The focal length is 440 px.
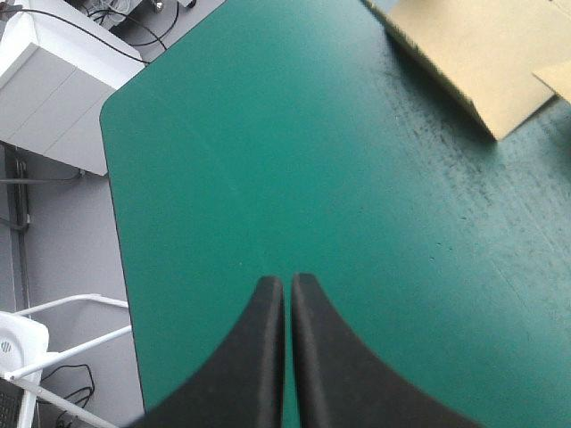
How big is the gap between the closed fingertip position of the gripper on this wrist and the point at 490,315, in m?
0.282

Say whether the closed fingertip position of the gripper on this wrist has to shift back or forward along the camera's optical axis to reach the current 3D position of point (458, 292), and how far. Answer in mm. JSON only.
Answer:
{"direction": "forward", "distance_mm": 240}

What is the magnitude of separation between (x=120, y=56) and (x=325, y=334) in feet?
5.706

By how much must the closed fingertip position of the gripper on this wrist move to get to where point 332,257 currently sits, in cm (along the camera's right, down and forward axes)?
(4.7, 3.1, 30.3)

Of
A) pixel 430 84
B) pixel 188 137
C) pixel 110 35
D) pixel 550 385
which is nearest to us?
pixel 550 385

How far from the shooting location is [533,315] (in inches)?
12.97

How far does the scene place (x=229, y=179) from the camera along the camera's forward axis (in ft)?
1.685

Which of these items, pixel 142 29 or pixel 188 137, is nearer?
pixel 188 137

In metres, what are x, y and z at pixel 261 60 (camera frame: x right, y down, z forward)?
(-0.024, -0.160, 0.534)

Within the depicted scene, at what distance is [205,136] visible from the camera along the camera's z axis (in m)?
0.551

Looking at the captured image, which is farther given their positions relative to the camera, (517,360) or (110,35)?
(110,35)

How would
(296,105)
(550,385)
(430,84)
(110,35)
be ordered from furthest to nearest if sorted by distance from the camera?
1. (110,35)
2. (296,105)
3. (430,84)
4. (550,385)

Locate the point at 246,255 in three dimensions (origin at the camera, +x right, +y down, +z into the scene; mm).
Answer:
(-38, 69, 475)

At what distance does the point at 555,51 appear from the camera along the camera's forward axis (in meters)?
0.368

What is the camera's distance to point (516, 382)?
325 millimetres

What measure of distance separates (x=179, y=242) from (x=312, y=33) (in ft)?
0.949

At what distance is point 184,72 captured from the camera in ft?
1.976

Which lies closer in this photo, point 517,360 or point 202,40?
point 517,360

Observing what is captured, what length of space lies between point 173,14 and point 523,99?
66.17 inches

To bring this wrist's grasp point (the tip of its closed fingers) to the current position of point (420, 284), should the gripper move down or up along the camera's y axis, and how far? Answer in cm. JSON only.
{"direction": "down", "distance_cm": 4.8}

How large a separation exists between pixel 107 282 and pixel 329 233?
4.650ft

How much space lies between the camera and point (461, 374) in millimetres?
344

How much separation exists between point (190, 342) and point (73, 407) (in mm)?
967

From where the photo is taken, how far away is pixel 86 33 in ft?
4.994

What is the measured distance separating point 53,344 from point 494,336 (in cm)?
178.5

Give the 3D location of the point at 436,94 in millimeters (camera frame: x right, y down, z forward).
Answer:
(143, -91, 411)

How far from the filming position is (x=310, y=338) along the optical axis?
0.277 feet
